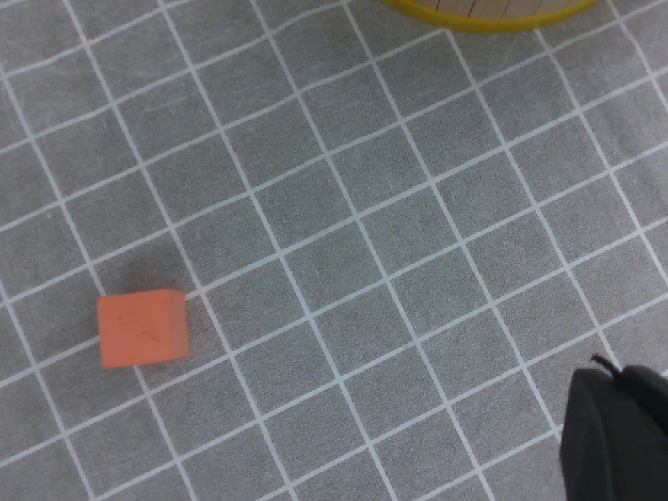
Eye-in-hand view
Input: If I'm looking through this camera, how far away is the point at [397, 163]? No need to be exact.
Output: 36 cm
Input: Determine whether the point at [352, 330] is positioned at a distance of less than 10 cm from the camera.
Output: No
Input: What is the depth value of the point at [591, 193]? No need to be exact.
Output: 36 cm
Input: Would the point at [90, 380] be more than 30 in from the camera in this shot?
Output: No
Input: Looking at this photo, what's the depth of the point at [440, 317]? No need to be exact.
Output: 35 cm
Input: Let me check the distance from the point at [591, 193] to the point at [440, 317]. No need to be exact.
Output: 11 cm
